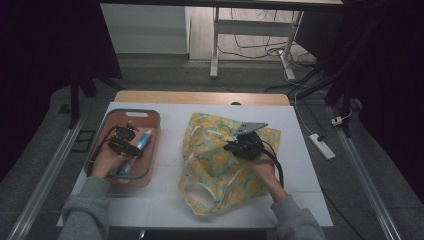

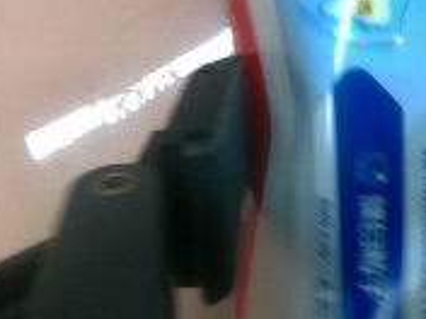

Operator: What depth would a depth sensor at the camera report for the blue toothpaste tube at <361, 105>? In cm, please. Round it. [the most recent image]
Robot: 8 centimetres, roughly.
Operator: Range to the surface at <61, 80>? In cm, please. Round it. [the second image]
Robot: About 16 centimetres from the camera.
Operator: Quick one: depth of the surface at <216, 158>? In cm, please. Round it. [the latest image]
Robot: Estimated at 8 centimetres.
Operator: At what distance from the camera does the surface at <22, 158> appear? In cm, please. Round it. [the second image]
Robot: Maybe 16 centimetres.
